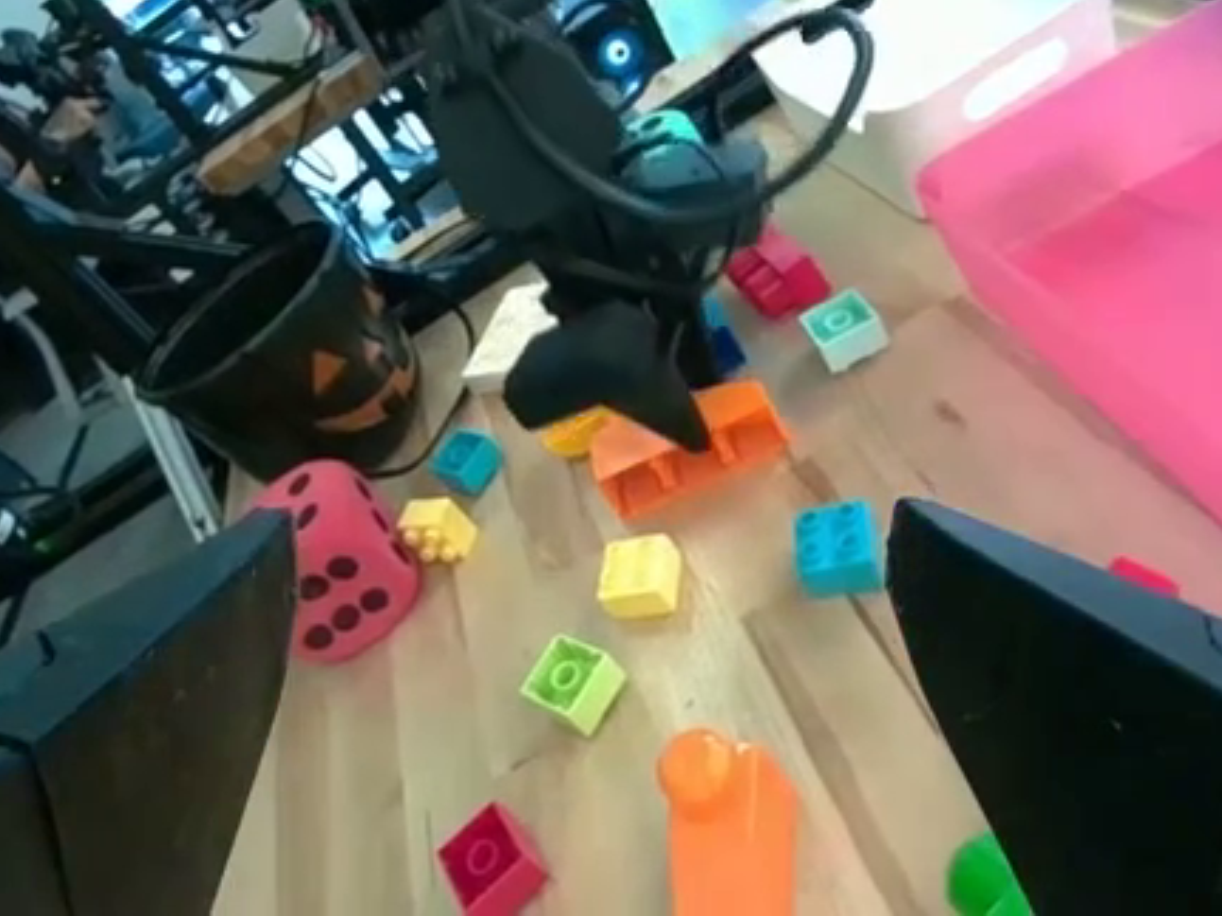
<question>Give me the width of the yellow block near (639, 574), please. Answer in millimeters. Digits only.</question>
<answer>36</answer>
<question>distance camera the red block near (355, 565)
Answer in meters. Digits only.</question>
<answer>0.491</answer>
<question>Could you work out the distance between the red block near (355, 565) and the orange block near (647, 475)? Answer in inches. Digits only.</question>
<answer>6.3</answer>
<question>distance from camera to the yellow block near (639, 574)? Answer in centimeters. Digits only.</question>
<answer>42.4</answer>
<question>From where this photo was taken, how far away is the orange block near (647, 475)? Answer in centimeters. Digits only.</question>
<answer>47.4</answer>
